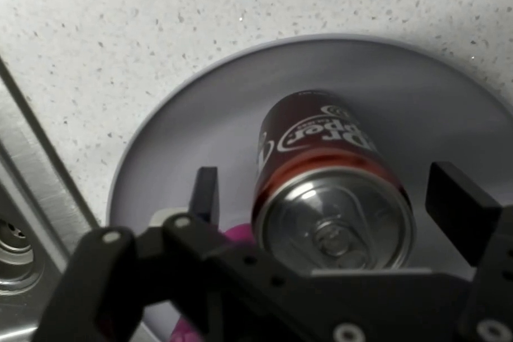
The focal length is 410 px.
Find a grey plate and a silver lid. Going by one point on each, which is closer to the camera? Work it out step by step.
Grey plate: at (433, 117), depth ≈ 22.5 cm
Silver lid: at (334, 223), depth ≈ 13.5 cm
Comparison: 13.5 < 22.5
Closer: silver lid
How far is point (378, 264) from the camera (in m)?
0.14
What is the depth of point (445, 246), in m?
0.26
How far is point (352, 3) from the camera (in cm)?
21.1
